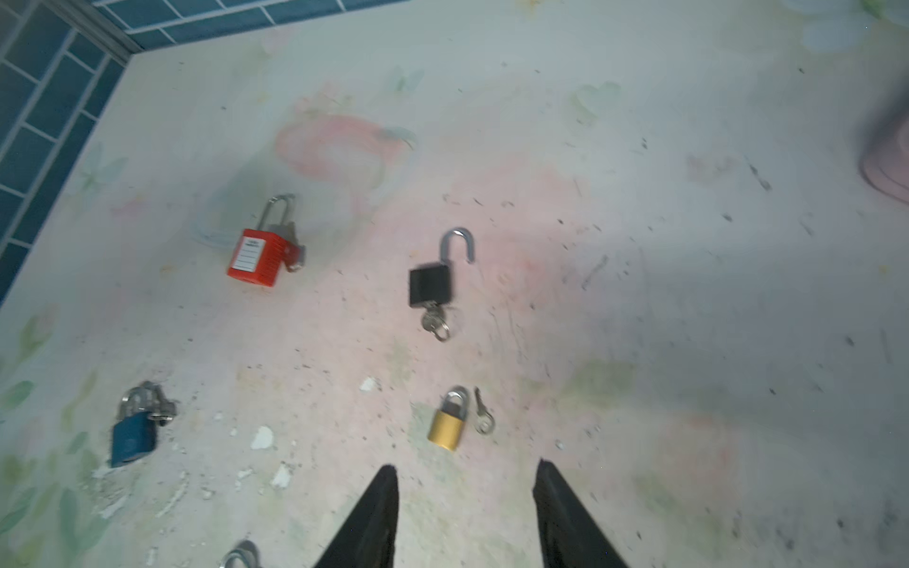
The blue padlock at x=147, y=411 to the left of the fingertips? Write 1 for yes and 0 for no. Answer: 1
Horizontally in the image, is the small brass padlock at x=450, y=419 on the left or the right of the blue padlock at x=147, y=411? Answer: Right.
